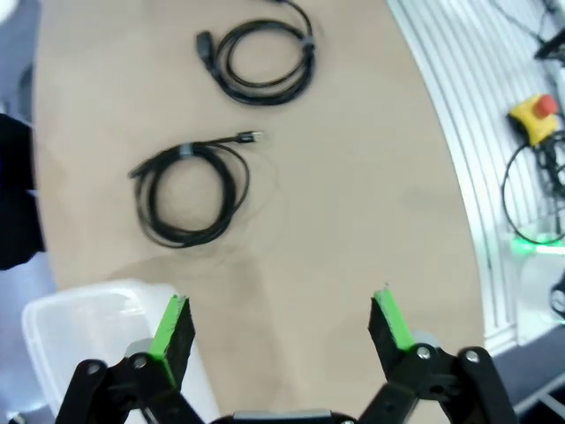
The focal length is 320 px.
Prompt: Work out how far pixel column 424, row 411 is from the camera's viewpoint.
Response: 368 mm.

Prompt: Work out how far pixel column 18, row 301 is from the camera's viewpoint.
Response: 1377 mm.

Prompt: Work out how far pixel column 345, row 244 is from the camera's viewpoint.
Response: 375 mm.

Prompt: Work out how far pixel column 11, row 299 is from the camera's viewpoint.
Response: 1381 mm.

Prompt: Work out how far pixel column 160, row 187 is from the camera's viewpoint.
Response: 391 mm.

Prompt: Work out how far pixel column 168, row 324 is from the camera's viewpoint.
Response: 114 mm.

